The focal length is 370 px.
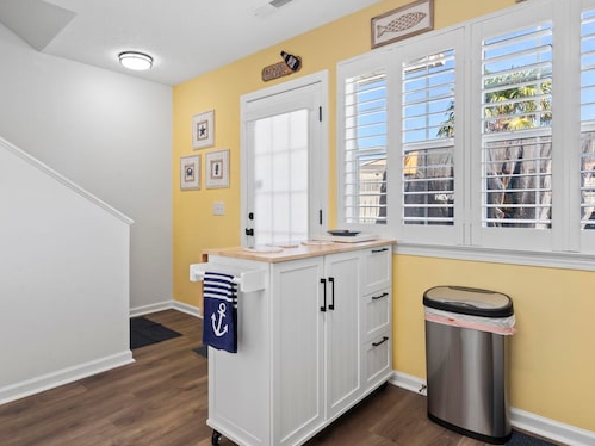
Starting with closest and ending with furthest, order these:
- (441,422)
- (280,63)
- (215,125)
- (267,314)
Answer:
(267,314), (441,422), (280,63), (215,125)

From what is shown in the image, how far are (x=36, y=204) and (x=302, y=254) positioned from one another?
1.99 metres

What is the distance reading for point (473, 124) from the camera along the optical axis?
2325mm

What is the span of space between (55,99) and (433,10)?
3.50m

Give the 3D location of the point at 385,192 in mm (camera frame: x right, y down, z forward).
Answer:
(624, -219, 2706)

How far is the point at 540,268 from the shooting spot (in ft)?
7.17

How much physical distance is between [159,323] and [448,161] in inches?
127

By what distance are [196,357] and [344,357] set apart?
1.49 m

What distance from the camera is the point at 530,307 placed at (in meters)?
2.22

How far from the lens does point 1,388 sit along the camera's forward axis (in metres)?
2.35

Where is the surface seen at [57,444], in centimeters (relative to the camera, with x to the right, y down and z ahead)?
(-129, 119, 196)

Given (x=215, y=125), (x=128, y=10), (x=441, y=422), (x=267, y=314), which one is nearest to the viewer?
(x=267, y=314)

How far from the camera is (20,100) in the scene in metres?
3.36

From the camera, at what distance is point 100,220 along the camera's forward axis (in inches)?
113

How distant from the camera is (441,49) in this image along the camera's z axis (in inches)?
95.9

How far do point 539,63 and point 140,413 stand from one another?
3086 mm

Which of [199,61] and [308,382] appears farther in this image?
[199,61]

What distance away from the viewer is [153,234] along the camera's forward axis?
4.41 meters

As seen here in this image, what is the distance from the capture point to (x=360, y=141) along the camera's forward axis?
111 inches

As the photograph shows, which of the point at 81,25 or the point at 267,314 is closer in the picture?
the point at 267,314

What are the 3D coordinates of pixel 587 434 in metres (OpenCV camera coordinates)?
(1.49, 1.09, 2.05)

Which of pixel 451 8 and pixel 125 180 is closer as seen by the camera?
pixel 451 8

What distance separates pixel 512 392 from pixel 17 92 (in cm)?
460
